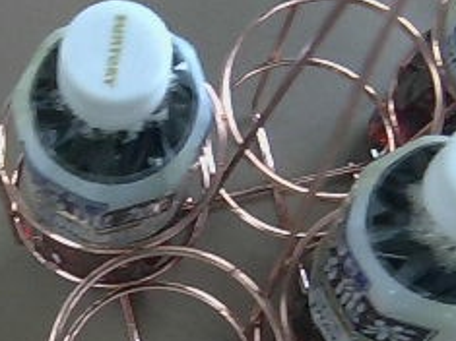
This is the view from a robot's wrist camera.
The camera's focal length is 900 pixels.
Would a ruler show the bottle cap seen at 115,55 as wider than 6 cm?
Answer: no
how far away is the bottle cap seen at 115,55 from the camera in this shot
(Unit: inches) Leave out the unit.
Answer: 11.4
